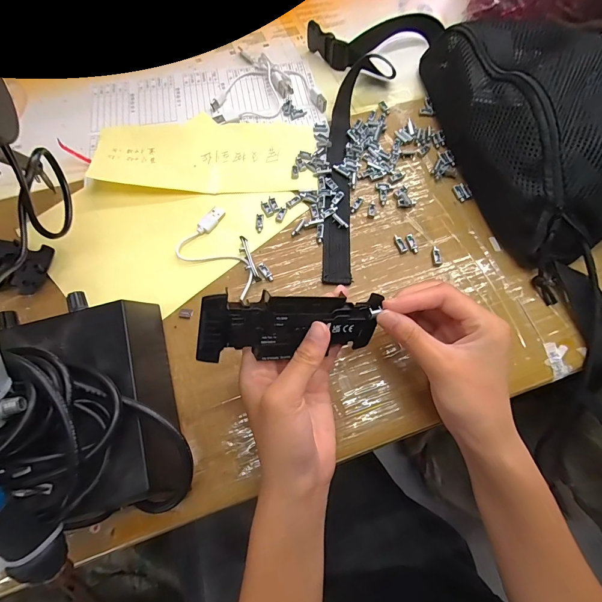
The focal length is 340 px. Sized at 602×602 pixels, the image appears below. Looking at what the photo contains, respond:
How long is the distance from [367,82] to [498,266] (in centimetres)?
25.9

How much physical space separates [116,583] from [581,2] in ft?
3.635

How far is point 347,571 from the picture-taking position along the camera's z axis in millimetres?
363

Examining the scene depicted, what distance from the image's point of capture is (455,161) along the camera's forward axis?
0.351 meters

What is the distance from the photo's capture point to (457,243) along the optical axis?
1.048 feet

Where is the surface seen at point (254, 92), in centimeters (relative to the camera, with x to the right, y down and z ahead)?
(-5.3, -23.7, 39.0)

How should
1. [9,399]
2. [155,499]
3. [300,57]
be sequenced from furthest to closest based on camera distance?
[300,57] > [155,499] > [9,399]

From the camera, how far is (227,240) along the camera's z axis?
0.312 meters

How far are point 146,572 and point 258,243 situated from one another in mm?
695

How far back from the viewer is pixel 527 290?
0.988 ft

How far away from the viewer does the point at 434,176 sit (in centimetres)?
34.8

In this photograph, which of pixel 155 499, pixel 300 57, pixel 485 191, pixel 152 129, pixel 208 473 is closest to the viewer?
pixel 155 499

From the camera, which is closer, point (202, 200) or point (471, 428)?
point (471, 428)

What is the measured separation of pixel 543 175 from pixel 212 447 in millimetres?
332

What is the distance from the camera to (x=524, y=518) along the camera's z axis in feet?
0.755

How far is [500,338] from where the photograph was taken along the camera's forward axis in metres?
0.220

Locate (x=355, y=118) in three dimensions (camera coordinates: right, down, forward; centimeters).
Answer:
(6.0, -20.0, 37.6)

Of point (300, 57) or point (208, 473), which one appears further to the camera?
point (300, 57)

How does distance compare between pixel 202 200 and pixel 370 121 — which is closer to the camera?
pixel 202 200

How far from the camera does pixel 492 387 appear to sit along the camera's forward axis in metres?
0.217

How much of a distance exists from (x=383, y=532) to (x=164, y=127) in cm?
51.5

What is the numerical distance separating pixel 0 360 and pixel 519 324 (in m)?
0.355

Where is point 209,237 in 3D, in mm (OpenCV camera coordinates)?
(-83, -58, 314)
